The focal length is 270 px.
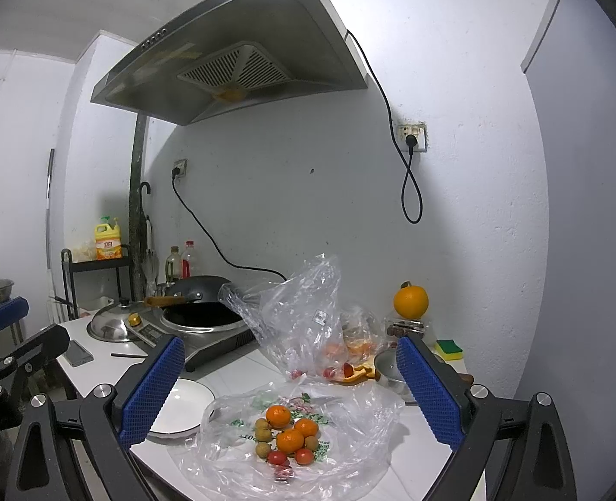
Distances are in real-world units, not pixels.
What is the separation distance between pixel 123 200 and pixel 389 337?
1.488 meters

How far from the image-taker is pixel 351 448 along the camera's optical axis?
13.40 inches

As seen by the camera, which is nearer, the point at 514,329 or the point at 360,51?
the point at 514,329

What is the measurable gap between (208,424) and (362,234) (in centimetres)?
67.0

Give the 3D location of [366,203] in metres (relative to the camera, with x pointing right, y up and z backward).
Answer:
(0.182, 0.148, -0.807)

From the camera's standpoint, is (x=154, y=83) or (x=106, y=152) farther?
(x=106, y=152)

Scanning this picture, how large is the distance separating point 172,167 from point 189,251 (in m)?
0.478

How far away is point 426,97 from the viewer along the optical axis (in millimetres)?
696

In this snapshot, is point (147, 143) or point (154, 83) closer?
point (154, 83)

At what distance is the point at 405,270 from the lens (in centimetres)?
76.9

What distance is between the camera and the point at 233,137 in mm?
996

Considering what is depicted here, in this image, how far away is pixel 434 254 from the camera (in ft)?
2.397

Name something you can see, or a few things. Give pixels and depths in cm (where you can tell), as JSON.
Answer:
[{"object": "phone", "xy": [78, 352], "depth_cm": 49.7}, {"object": "flattened clear plastic bag", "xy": [229, 463]}, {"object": "empty white plate", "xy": [184, 407], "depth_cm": 41.2}]

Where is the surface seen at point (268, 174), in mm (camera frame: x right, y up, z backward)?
(-141, 279, -939)

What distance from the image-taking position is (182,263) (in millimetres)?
1020

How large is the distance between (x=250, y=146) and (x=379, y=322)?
2.574 ft

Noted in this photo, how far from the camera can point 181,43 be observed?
19.22 inches

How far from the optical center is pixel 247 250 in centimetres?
99.4
